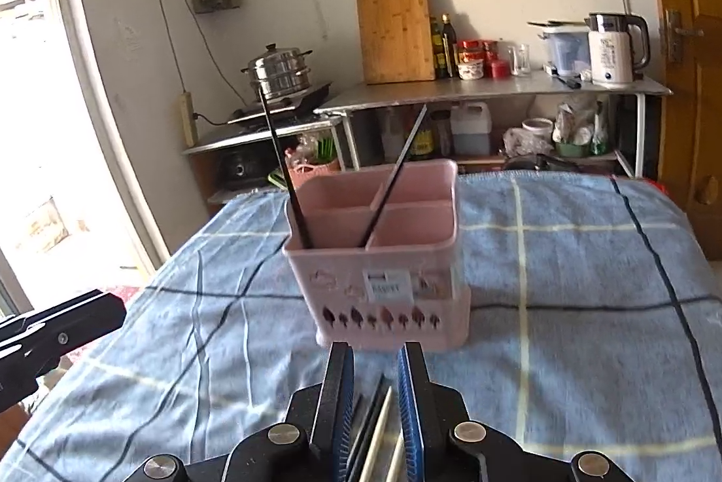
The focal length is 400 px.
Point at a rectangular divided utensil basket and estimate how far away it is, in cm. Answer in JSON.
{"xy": [383, 295], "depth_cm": 33.6}
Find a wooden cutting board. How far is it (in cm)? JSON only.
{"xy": [391, 11], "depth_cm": 143.1}
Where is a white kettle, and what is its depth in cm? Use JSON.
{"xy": [616, 67], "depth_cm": 95.7}
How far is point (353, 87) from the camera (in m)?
1.639
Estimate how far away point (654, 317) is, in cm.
30.9
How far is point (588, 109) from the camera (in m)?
1.288
